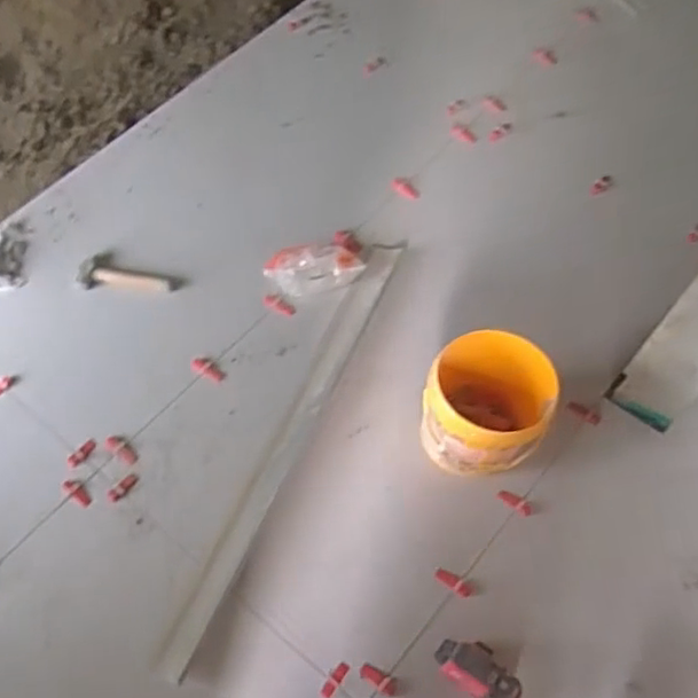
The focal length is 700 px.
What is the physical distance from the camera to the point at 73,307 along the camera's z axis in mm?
1703

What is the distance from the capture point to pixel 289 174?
196.6 cm

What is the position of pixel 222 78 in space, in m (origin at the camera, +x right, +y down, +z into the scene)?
(-0.384, -0.802, 2.174)

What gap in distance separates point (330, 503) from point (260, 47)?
1501mm

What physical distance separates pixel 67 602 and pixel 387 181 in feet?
4.444

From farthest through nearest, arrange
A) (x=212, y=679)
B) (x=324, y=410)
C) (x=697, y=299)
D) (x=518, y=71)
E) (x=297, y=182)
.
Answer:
(x=518, y=71), (x=297, y=182), (x=324, y=410), (x=697, y=299), (x=212, y=679)

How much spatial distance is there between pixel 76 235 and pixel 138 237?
0.168m

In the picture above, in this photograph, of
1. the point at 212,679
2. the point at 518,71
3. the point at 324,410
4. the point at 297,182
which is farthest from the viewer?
the point at 518,71

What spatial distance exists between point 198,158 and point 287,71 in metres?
0.457

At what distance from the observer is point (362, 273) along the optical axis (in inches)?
70.79

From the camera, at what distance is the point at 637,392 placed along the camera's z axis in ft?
5.188

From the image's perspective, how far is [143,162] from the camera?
1.936 metres

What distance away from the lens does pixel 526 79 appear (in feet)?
7.110

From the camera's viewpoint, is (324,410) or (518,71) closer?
(324,410)

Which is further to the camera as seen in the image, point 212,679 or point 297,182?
point 297,182

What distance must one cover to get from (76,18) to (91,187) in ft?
2.449

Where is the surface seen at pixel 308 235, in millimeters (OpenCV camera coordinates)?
(-110, -293, 1888)

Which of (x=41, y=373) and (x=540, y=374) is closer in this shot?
(x=540, y=374)

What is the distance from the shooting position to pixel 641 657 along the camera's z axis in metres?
1.392

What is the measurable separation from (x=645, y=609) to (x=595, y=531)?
0.569 ft

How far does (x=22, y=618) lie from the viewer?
130.1 centimetres

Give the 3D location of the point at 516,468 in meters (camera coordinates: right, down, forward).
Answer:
(0.355, 0.259, 1.542)

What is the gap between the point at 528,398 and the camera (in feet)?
4.701
